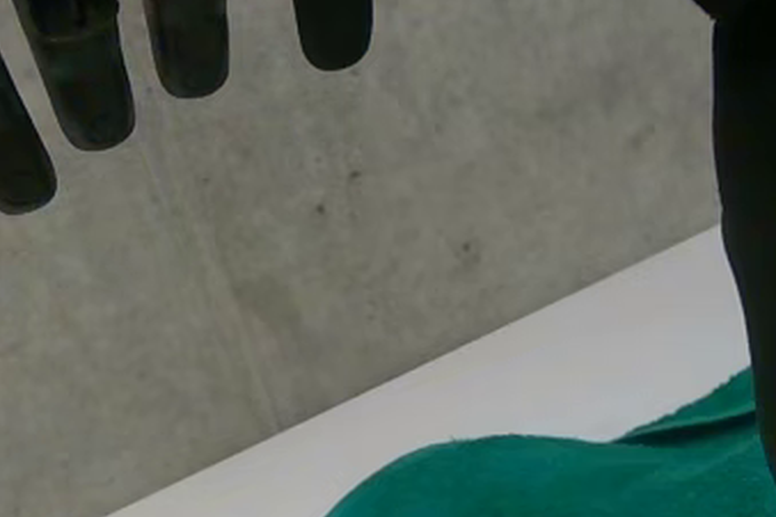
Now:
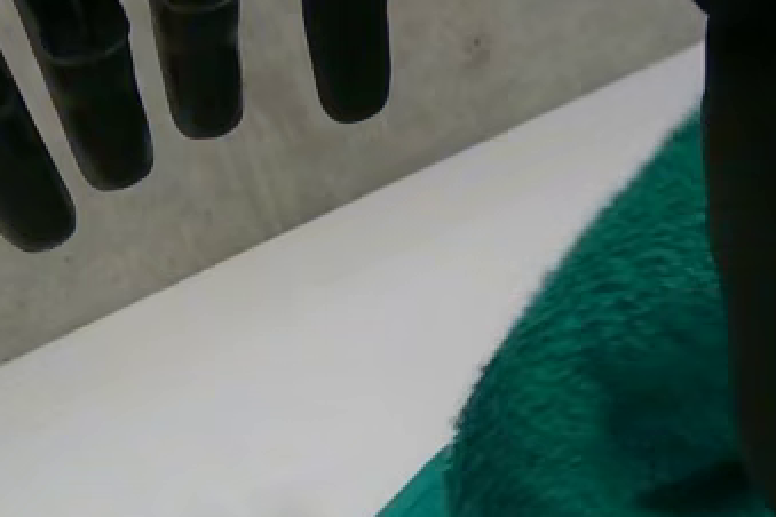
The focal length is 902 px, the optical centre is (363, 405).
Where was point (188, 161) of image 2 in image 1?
[185, 366]
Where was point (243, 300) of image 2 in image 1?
[235, 511]
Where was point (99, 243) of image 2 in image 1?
[95, 446]
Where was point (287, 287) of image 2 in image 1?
[278, 498]
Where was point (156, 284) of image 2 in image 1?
[151, 486]
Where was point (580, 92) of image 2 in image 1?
[568, 290]
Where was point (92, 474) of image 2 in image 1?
out of view
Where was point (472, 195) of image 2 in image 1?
[462, 402]
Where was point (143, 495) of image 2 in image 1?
out of view
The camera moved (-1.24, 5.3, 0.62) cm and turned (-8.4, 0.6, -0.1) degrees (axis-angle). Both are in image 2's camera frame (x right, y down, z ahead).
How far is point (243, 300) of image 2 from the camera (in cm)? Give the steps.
Same point in image 1: (235, 511)
Lens distortion: small
Corrected for the turn = (235, 511) rotated by (8.4, -0.6, 0.1) degrees = (226, 378)
Disparity in y = 378 − 300 = 78 px
Pixels from centre = 378 − 405 = -27 px
Depth = (focal length × move down − pixels from centre × move ahead) / disparity = (902 × 5.3 − (-27) × 0.62) / 78 = (4780.6 − (-16.74)) / 78 = 4797.34 / 78 = 61.5 cm
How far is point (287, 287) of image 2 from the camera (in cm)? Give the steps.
Same point in image 1: (278, 498)
Lens distortion: small
Corrected for the turn = (278, 498) rotated by (8.4, -0.6, 0.1) degrees = (269, 365)
Disparity in y = 365 − 287 = 78 px
Pixels from centre = 365 − 405 = -40 px
Depth = (focal length × move down − pixels from centre × move ahead) / disparity = (902 × 5.3 − (-40) × 0.62) / 78 = (4780.6 − (-24.8)) / 78 = 4805.4 / 78 = 61.6 cm
